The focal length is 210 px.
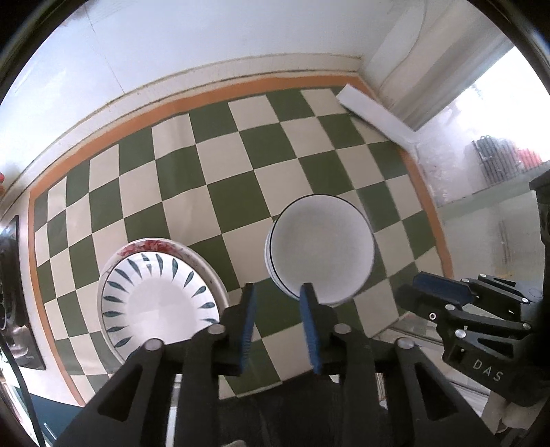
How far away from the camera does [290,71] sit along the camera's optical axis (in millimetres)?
371

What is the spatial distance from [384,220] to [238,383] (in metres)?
0.354

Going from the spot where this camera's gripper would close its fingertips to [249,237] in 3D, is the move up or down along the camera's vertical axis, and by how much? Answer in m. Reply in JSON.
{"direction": "up", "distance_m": 0.028}

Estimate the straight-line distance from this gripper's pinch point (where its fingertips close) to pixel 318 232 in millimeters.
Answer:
104

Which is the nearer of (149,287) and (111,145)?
(149,287)

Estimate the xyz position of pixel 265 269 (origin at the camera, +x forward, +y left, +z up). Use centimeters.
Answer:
(29.0, 1.5, -5.0)

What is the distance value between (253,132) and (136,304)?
323 mm

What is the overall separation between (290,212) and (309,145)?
187 mm

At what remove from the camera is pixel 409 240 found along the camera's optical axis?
13.13 inches

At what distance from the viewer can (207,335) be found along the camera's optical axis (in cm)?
7.2

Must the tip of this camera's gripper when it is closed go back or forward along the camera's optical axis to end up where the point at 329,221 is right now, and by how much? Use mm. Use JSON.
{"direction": "forward", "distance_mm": 88}

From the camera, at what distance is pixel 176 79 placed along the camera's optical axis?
292 millimetres

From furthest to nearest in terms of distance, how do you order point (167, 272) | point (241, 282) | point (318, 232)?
1. point (241, 282)
2. point (167, 272)
3. point (318, 232)

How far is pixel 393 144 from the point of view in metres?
0.370

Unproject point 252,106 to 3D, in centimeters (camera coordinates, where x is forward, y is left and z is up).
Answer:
(33.7, 4.4, 23.2)

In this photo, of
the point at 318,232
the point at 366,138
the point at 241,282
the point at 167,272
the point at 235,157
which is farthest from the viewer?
the point at 366,138

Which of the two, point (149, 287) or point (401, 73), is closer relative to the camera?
point (149, 287)

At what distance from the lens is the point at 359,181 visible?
337 mm

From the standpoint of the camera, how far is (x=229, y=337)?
2.99 inches

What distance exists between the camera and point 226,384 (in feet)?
0.809

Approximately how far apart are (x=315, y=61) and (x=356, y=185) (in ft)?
1.026

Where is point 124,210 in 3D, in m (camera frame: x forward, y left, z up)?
(0.273, 0.242, 0.035)

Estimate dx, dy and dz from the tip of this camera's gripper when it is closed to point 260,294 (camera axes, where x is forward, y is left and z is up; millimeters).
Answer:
(152, 21, -50)

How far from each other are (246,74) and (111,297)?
47.1cm

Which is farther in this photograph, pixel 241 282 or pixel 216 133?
pixel 216 133

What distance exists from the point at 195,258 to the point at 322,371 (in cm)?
20.9

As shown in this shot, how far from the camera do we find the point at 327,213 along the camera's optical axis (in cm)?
21.7
